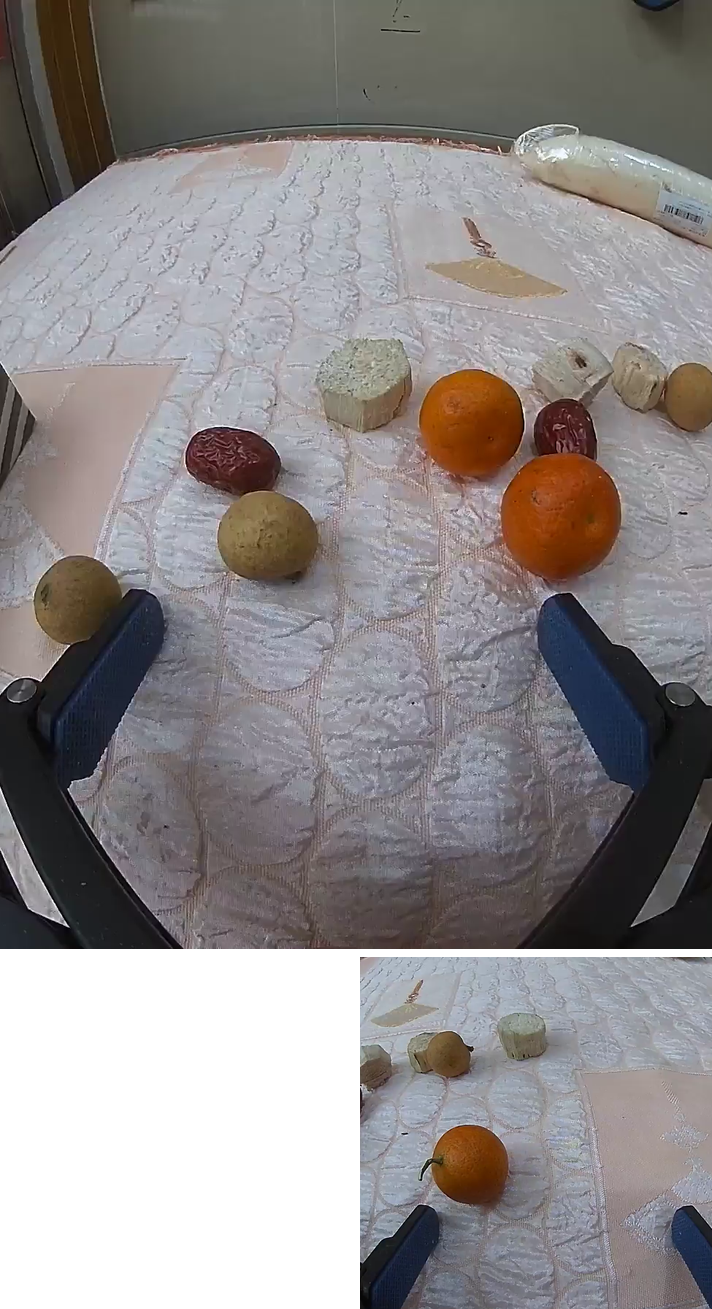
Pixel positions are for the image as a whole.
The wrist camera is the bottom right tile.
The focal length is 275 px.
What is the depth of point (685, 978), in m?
0.260
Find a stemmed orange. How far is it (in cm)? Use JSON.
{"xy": [470, 1164], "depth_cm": 9.6}
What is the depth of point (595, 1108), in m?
0.144
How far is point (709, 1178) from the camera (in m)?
0.117
